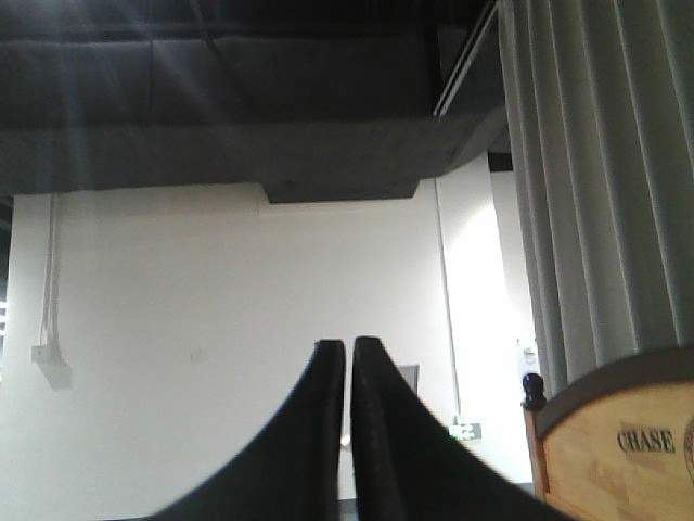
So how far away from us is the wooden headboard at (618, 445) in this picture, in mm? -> I'd estimate 1092 millimetres.
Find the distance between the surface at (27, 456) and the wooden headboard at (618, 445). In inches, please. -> ~116.4 inches
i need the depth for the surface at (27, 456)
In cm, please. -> Around 288.0 centimetres.
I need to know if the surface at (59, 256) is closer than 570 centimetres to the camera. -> yes
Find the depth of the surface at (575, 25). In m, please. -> I'd say 1.376 metres.
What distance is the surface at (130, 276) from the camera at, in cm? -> The camera is 306.7 centimetres from the surface at (130, 276).
